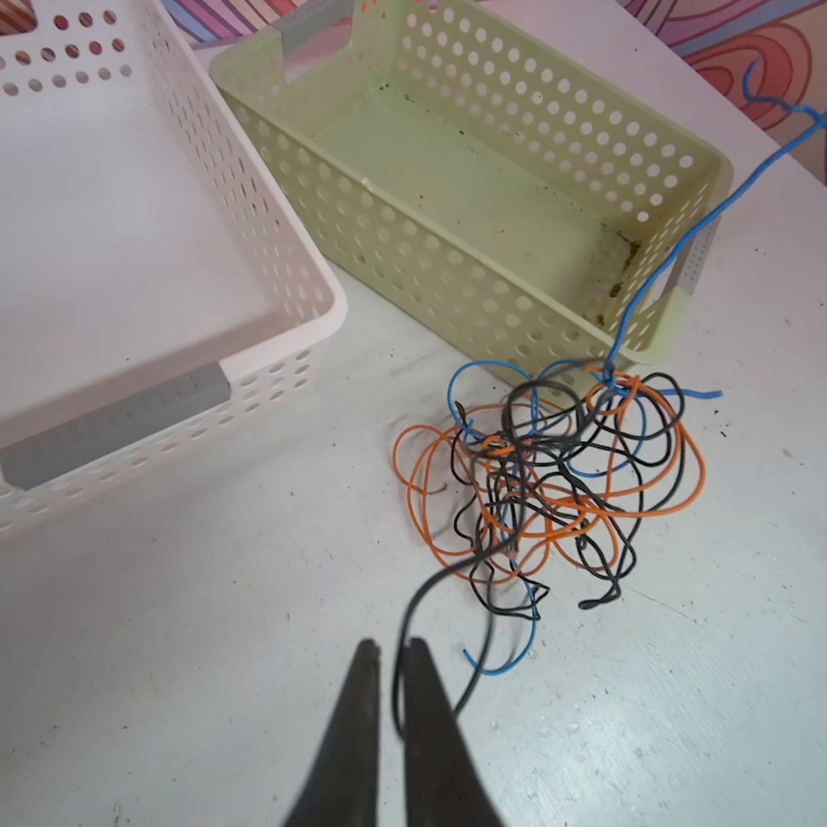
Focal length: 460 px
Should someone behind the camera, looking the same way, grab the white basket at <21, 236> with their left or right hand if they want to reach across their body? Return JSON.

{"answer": "right"}

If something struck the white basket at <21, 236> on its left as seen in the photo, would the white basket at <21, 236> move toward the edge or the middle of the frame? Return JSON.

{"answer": "the middle"}

